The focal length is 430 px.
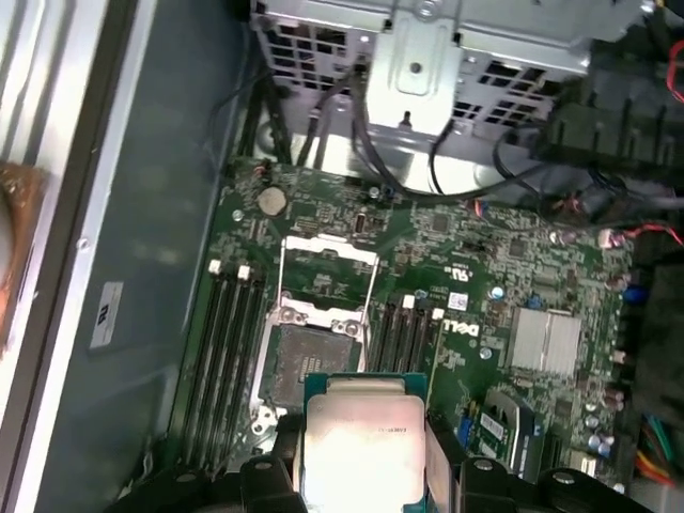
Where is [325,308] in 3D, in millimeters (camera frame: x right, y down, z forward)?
(-10, 34, 305)

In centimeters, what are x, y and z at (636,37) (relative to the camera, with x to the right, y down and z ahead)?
(16.2, -12.2, 22.9)

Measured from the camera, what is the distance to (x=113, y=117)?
0.161 m

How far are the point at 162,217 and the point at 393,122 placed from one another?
137mm

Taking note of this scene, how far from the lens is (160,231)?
0.770ft

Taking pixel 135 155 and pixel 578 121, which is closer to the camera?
pixel 135 155

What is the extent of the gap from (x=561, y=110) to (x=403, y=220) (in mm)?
120

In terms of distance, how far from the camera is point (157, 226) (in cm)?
23.0

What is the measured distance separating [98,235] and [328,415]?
108mm

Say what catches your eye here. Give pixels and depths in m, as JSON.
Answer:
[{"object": "cpu cover", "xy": [327, 271], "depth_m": 0.307}]

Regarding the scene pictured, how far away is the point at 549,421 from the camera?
298 millimetres

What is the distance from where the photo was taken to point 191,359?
30.1 centimetres

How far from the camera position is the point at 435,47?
0.234 metres

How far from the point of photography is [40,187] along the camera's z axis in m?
0.325

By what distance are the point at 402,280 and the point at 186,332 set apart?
0.159 m

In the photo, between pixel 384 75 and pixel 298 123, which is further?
pixel 298 123

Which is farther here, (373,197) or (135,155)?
(373,197)

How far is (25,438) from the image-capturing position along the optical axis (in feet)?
0.501
